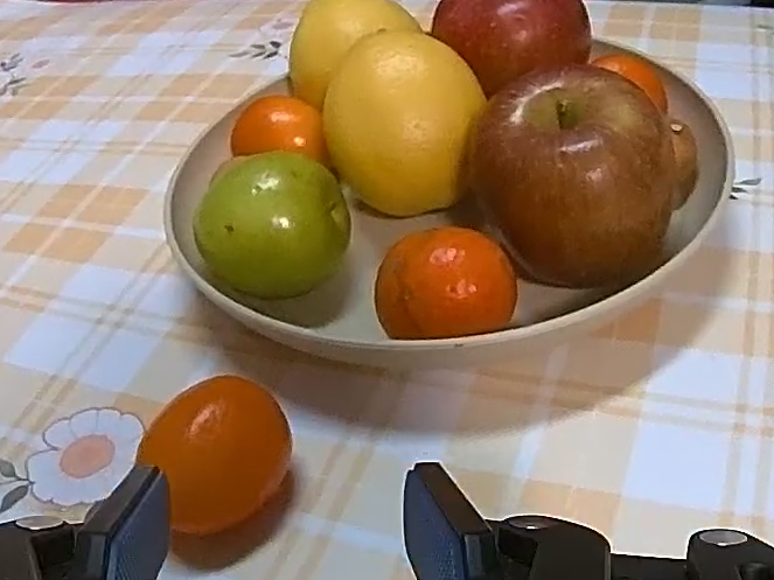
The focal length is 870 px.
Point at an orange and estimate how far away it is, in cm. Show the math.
Pixel: (446, 281)
Edge pixels: (374, 289), (515, 275)
Size in pixels = √((515 − 374)² + (289 − 275)²) = 142 px
Physical size ≈ 3.8 cm
Distance = focal length × physical size ÷ size in pixels = 870 × 3.8 ÷ 142 = 23.3 cm
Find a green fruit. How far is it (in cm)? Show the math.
Pixel: (271, 229)
Edge pixels: (194, 226), (349, 226)
Size in pixels = 349 − 194 = 155 px
Physical size ≈ 4.8 cm
Distance = focal length × physical size ÷ size in pixels = 870 × 4.8 ÷ 155 = 26.9 cm
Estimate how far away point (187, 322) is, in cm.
29.3
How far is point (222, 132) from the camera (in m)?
0.341
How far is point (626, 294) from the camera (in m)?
0.215
